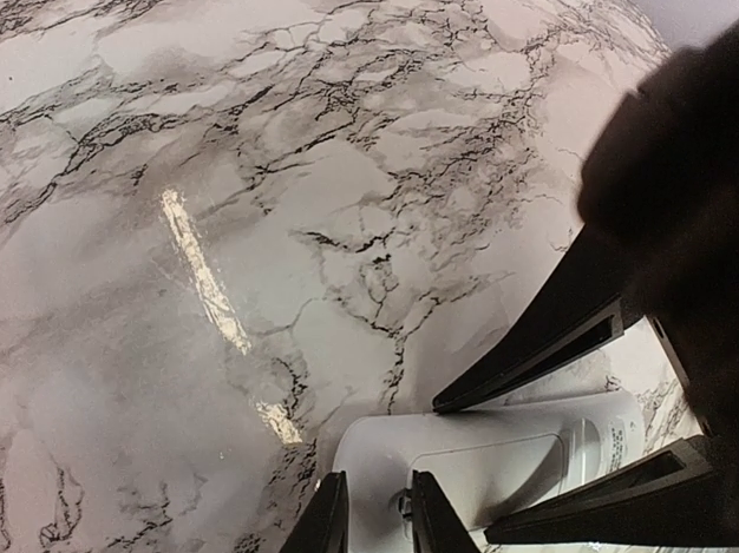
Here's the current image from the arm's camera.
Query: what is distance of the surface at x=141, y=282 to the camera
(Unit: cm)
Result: It's 10.3 centimeters away.
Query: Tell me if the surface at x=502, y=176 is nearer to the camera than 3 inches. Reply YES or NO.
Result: NO
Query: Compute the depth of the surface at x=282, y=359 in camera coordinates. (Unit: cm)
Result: Roughly 11.4 centimeters from the viewpoint.
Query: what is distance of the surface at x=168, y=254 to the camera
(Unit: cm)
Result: 10.8 centimeters from the camera.
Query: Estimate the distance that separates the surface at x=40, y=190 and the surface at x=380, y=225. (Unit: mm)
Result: Roughly 117 millimeters.
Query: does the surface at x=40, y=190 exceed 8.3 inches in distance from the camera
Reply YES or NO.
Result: NO
